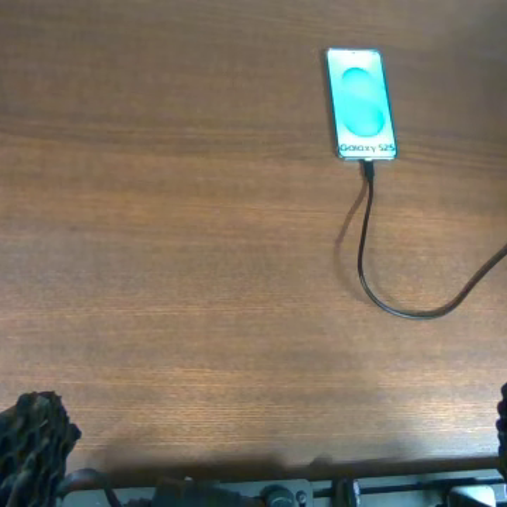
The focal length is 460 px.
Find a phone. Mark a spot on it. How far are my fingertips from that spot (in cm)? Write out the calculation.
Where the fingertips would meet: at (283, 416), depth ≈ 9.5 cm
Phone: at (361, 106), depth ≈ 53.2 cm
Forward = object depth - fingertip depth = 53.2 - 9.5 = 43.7 cm
Right of the fingertips ≈ 8.6 cm
Down from the fingertips ≈ -20.6 cm
Distance = √(forward² + right² + down²) = √(43.7² + 8.6² + (-20.6)²) = 49.1 cm
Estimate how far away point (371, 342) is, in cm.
46.0
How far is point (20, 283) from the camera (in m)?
0.418
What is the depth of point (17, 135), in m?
0.457
